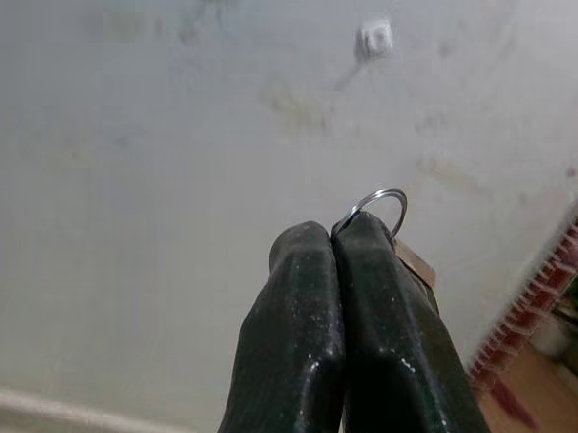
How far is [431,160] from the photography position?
2.057 ft

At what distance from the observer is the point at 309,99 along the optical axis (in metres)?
0.59

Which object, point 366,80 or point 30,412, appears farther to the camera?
point 30,412

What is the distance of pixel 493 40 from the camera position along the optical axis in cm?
56.6

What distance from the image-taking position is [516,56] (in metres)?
0.58

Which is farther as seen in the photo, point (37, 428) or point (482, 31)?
point (37, 428)

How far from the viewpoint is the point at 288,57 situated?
0.56 meters

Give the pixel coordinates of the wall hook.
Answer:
(373, 38)

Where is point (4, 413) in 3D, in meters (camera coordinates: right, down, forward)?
(-0.570, 0.396, 0.807)

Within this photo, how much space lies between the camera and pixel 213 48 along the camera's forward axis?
55.1cm

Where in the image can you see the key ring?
(381, 207)

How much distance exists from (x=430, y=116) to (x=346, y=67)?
0.15m

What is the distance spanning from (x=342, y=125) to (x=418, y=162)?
137 mm

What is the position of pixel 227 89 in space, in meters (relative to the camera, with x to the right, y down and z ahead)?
(-0.088, -0.184, 0.572)

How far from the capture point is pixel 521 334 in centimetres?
74.1

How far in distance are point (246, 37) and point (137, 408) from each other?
73.3 centimetres

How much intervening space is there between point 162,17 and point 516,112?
0.54 m

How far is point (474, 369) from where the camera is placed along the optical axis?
2.533ft
